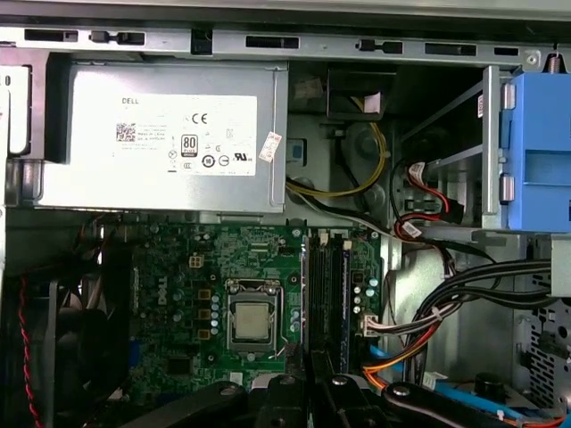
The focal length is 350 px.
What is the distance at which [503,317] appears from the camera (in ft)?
1.15

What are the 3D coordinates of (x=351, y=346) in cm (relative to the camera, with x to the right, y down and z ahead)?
(6.0, 11.6, 31.6)

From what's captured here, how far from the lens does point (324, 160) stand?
0.34 m

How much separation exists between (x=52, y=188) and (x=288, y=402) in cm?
16.8

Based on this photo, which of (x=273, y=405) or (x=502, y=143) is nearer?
(x=273, y=405)

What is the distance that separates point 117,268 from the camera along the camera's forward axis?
26.0 cm

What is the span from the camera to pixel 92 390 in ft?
0.73

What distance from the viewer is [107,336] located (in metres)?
0.25

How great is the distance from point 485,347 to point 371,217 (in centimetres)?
17.9

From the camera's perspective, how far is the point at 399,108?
29.6 cm

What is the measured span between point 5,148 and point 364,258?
0.27 m

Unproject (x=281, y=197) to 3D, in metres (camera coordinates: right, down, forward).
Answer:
(-0.002, -0.011, 0.187)

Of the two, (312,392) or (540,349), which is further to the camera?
(540,349)

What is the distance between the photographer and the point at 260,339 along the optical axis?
12.72 inches

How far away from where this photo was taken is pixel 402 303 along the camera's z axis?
13.49 inches

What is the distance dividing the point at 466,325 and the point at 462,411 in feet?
0.98

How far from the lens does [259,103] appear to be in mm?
187

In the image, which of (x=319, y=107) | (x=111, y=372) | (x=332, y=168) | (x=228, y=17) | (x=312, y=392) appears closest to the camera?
(x=312, y=392)

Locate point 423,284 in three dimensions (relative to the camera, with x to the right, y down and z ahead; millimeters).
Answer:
(135, 66, 345)

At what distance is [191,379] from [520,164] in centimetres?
31.0

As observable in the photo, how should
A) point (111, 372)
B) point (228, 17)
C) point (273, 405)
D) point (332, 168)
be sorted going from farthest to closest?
point (332, 168) > point (111, 372) > point (228, 17) > point (273, 405)

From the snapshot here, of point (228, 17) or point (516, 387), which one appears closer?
point (228, 17)

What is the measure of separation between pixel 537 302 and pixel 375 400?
0.620ft
